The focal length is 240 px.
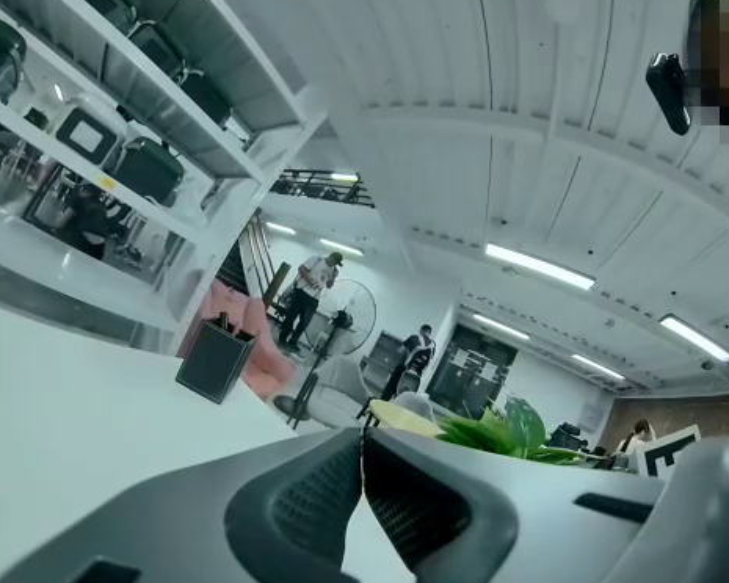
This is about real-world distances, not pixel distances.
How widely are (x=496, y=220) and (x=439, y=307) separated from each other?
196.1cm

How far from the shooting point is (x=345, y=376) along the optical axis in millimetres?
1787

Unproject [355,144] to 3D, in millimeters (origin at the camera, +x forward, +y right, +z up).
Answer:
(2290, -94, 1537)

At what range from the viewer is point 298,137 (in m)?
1.185

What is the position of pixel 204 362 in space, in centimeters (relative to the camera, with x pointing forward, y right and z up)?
(32.7, -25.9, -11.2)

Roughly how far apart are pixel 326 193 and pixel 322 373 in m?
4.671

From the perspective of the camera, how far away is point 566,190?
167.9 centimetres

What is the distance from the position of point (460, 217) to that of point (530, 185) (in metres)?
1.076

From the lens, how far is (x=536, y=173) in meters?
1.712

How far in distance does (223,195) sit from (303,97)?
3.730 ft

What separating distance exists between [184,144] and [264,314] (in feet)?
4.299

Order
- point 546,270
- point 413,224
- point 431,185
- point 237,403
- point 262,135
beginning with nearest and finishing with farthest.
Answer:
point 237,403 < point 262,135 < point 546,270 < point 431,185 < point 413,224

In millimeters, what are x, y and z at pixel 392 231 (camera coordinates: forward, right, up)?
(3597, 432, 933)

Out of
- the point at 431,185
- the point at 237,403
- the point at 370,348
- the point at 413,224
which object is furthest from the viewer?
the point at 370,348

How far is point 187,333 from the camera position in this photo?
120.6 cm

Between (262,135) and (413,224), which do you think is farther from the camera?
(413,224)

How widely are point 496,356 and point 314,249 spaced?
4693 millimetres

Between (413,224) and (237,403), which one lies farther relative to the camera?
(413,224)

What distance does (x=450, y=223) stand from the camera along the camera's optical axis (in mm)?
3144

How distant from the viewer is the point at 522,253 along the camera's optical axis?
2.233 m

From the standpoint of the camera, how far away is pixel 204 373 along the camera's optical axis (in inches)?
12.80

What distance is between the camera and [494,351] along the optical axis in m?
4.668

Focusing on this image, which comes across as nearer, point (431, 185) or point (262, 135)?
point (262, 135)
